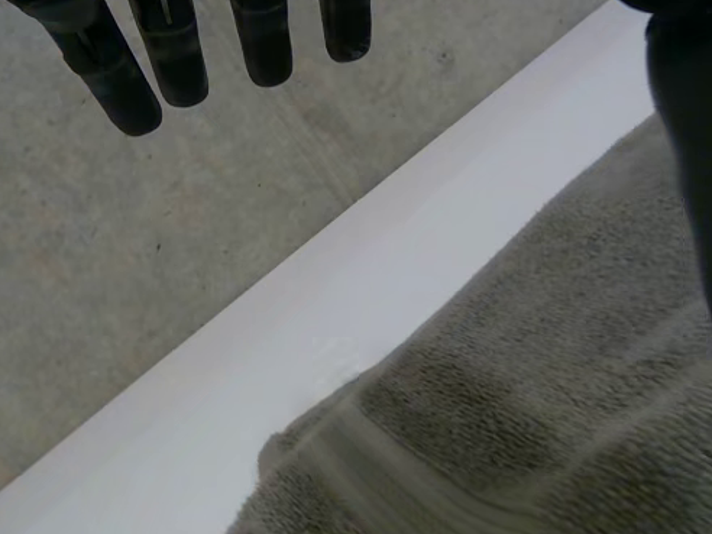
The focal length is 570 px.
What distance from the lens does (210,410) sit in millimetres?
432

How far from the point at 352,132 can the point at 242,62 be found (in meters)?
0.149

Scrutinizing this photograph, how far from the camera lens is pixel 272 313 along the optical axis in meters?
0.531

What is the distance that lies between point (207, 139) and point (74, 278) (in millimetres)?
203

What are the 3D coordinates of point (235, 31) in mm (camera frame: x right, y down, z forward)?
(-132, -257, 621)

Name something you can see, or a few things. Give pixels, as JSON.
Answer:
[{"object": "towel", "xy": [546, 471]}]

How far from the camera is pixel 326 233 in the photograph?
0.660 m

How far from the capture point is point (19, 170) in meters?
0.561

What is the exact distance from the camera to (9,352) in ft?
1.895

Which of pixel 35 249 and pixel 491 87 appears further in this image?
pixel 491 87

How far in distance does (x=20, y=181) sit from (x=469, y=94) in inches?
20.95

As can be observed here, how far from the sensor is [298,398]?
36.2cm

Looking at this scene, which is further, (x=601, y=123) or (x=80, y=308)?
(x=80, y=308)

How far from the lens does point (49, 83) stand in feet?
1.844

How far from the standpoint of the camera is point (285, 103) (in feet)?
2.145

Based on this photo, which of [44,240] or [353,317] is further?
[44,240]

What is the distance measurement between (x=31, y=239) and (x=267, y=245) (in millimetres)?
243

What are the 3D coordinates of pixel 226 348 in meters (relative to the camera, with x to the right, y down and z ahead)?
(-0.121, 0.076, 0.529)
